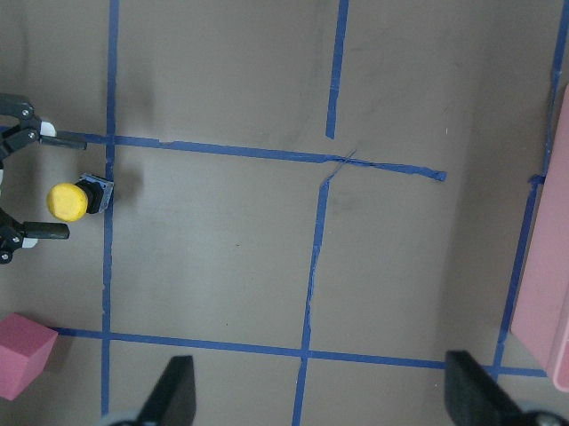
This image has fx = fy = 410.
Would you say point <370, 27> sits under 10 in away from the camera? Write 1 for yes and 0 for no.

0

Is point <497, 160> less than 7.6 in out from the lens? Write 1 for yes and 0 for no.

0

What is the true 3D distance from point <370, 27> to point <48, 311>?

19.5 in

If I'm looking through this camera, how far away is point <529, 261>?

18.7 in

